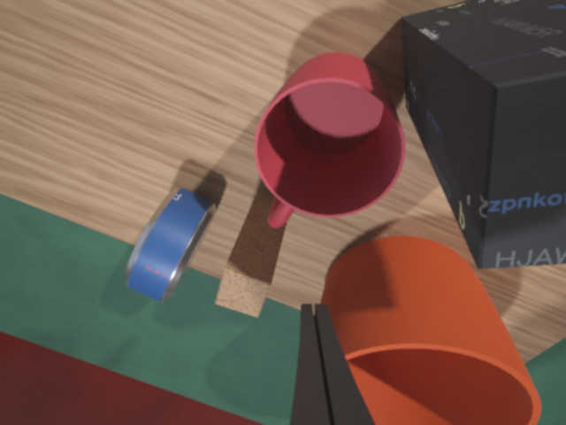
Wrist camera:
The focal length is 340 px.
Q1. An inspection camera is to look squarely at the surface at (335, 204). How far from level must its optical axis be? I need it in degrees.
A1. 0 degrees

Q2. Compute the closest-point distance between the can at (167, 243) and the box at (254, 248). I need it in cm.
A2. 2.4cm

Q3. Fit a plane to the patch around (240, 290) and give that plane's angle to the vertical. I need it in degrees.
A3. 90 degrees

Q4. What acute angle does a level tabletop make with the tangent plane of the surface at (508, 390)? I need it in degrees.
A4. 89 degrees

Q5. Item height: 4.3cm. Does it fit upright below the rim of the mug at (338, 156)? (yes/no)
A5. yes

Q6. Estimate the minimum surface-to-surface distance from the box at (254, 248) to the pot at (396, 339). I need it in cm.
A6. 5.0cm

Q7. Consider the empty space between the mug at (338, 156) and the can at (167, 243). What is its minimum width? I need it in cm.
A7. 4.5cm

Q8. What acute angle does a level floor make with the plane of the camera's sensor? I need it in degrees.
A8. 35 degrees

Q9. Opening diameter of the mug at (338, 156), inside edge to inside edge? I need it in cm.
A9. 7.0cm

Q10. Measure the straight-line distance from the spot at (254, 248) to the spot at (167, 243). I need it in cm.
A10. 5.7cm

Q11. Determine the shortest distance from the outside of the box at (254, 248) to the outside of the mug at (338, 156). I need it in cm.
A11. 1.2cm

